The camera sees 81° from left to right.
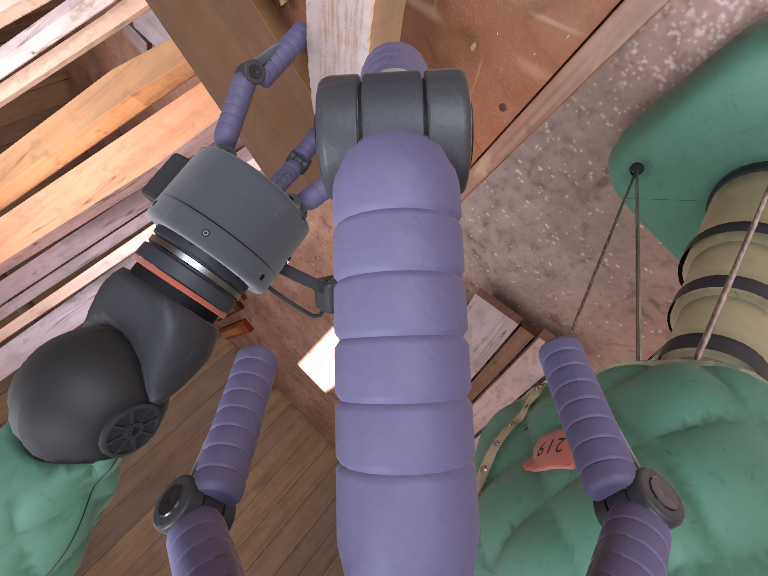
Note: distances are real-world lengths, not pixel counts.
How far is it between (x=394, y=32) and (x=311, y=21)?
0.051 meters

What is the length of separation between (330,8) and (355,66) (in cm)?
3.3

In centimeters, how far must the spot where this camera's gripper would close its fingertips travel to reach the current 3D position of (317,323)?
287.2

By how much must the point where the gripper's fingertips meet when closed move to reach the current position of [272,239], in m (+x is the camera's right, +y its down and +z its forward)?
(-0.070, -0.027, 0.129)

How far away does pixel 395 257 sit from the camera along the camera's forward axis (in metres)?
0.041

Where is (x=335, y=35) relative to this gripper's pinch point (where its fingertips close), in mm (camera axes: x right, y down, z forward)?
(-35, -151, 139)

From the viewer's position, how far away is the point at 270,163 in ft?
1.774

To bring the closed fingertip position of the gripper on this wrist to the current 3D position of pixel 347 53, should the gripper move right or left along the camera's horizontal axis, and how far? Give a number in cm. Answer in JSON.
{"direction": "left", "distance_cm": 2.8}

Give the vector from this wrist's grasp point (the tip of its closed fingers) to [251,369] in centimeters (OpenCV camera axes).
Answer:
(-4.7, 2.6, 0.8)

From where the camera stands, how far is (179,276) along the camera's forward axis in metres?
0.244

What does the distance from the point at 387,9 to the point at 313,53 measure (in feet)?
0.189

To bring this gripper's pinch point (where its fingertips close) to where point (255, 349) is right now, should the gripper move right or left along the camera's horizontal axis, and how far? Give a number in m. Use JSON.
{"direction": "left", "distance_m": 0.047}

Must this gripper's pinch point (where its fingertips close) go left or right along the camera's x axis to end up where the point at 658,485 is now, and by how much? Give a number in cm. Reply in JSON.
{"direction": "right", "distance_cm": 6.0}

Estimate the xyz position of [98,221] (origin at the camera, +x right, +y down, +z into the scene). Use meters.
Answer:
(-1.282, -0.299, 2.027)

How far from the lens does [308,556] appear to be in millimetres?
4057

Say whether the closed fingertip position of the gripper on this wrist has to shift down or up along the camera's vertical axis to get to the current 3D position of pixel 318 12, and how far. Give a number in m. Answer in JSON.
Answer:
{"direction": "up", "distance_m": 0.163}

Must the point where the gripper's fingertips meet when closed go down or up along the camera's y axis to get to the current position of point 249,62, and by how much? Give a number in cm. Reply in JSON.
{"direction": "up", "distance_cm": 13.2}

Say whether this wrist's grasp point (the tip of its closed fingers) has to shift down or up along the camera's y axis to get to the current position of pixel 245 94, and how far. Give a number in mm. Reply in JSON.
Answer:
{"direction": "up", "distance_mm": 114}

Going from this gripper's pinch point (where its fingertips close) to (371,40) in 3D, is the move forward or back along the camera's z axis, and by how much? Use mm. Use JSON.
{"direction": "forward", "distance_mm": 130}

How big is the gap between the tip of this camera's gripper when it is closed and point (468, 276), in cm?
169.7
